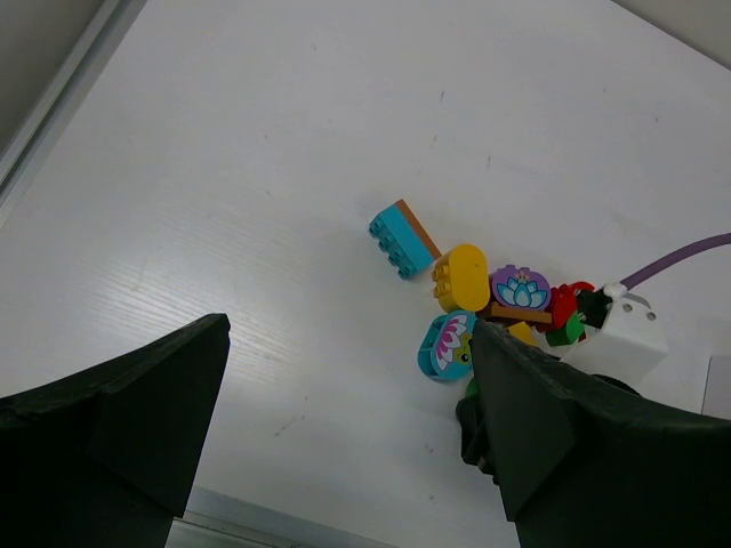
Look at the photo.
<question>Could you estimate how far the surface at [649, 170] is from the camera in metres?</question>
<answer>0.535 metres</answer>
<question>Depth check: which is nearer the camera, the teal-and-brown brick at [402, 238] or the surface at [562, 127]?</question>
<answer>the teal-and-brown brick at [402, 238]</answer>
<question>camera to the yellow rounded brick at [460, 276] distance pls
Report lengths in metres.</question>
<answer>0.401 metres</answer>
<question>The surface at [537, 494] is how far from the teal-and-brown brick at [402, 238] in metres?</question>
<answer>0.312 metres</answer>
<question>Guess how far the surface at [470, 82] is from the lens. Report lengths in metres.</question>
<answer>0.490 metres</answer>
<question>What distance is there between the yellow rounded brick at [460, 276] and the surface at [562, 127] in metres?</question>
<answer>0.249 metres</answer>
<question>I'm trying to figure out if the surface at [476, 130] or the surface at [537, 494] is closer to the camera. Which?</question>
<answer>the surface at [537, 494]</answer>
